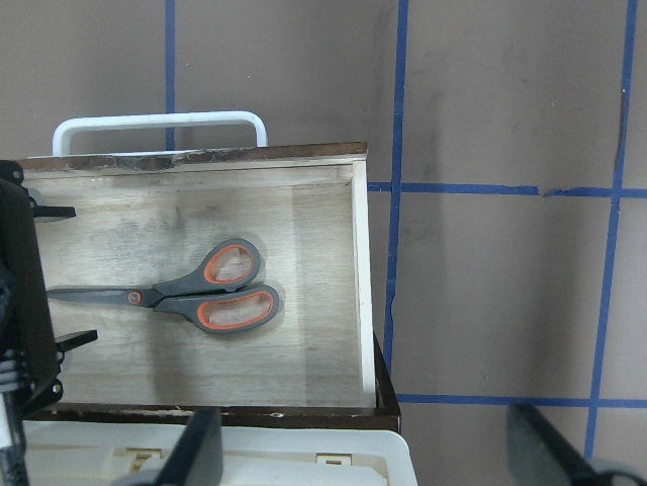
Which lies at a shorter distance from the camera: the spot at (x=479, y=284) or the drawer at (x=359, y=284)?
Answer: the drawer at (x=359, y=284)
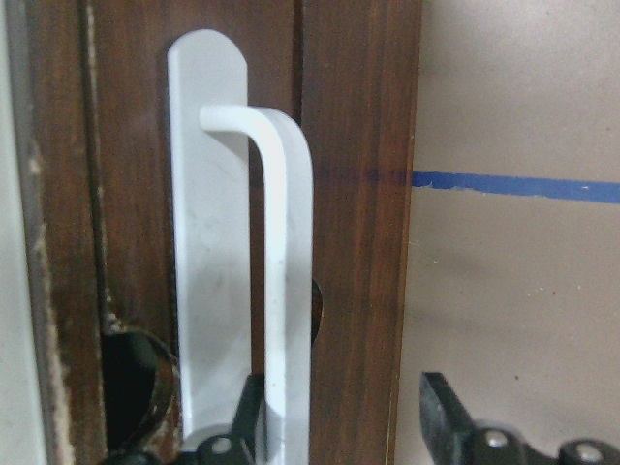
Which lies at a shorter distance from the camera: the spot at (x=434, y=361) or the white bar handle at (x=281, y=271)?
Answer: the white bar handle at (x=281, y=271)
